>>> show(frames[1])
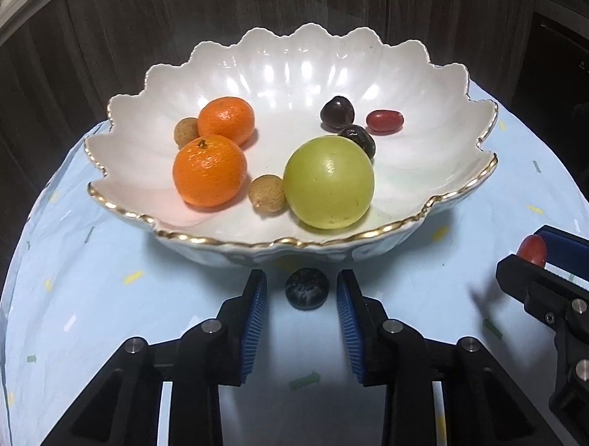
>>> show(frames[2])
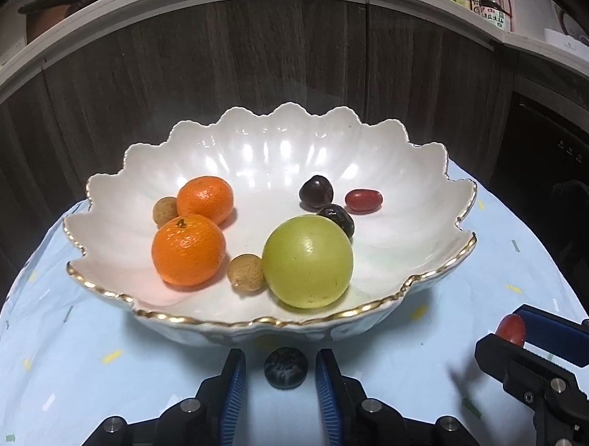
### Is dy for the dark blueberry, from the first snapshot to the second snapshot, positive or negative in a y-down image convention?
positive

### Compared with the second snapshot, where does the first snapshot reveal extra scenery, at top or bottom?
bottom

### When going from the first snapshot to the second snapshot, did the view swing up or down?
up

